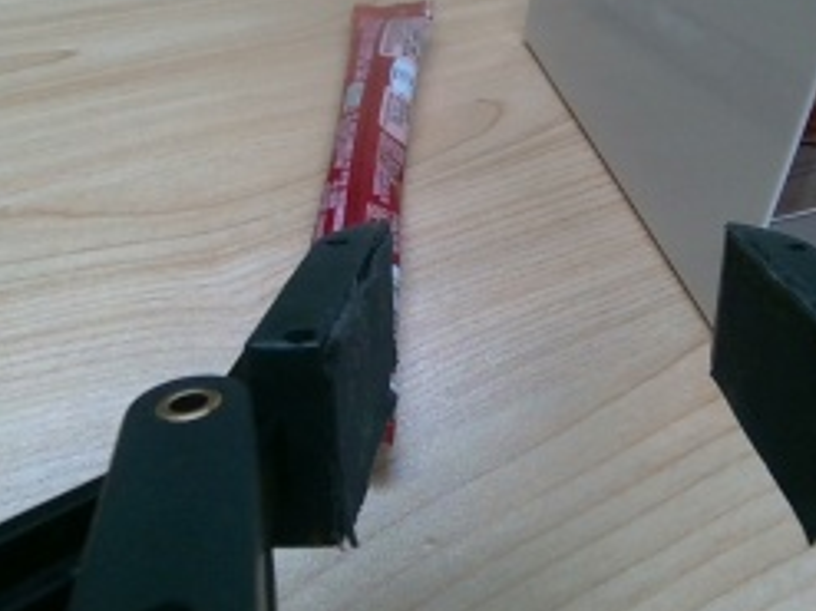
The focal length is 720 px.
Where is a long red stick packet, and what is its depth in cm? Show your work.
Location: (378, 113)
Edges: (339, 115), (408, 126)
Apparent size = √((408 − 339)² + (126 − 115)²) = 70 px
Physical size ≈ 2.0 cm
Distance = focal length × physical size ÷ apparent size = 720 × 2.0 ÷ 70 = 20.6 cm
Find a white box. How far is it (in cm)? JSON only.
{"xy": [702, 24], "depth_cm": 16.1}
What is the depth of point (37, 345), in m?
0.160
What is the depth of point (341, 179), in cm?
19.5
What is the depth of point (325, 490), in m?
0.075
